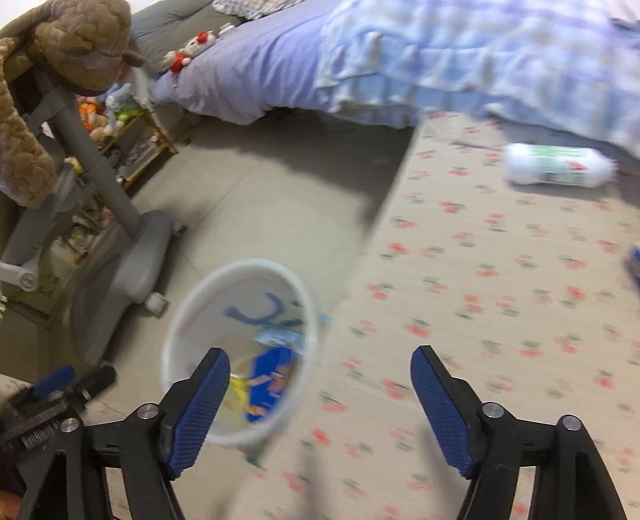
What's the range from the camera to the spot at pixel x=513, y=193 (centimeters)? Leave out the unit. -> 21.2
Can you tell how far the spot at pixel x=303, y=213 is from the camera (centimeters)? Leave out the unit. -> 77.6
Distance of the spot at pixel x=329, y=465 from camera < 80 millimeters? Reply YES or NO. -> NO
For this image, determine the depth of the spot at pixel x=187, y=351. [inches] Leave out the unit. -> 11.6
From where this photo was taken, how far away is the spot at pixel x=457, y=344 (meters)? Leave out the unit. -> 0.176
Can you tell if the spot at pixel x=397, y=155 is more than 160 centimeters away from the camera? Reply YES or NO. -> NO
